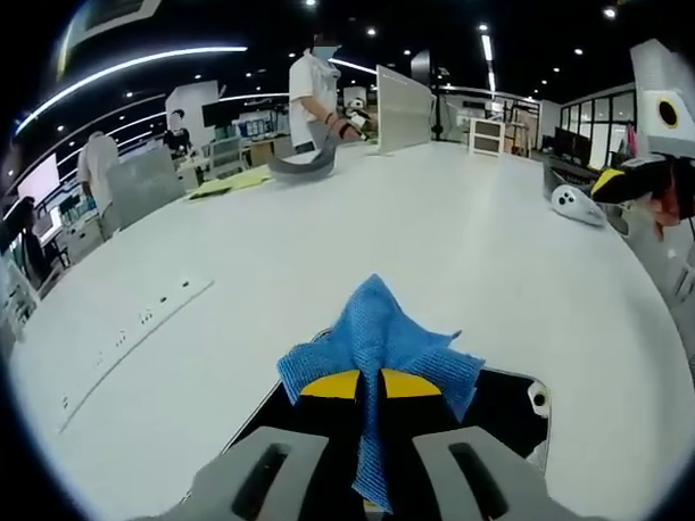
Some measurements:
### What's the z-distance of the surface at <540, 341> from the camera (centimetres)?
~13 cm.

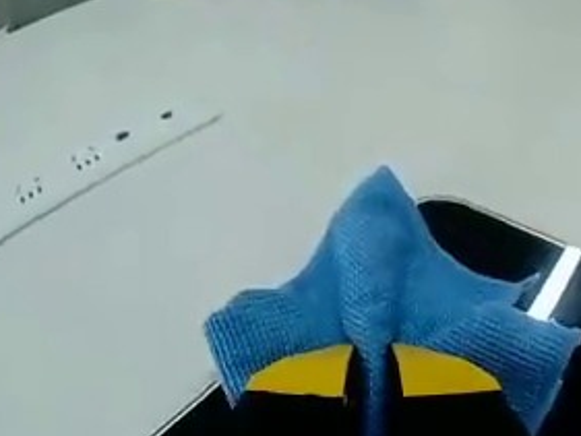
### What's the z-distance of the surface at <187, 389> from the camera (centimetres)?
~14 cm.

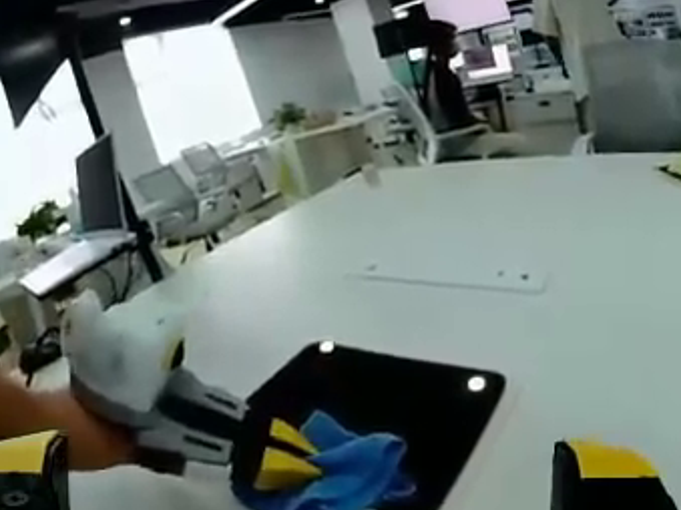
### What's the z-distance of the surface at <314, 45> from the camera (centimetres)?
~582 cm.

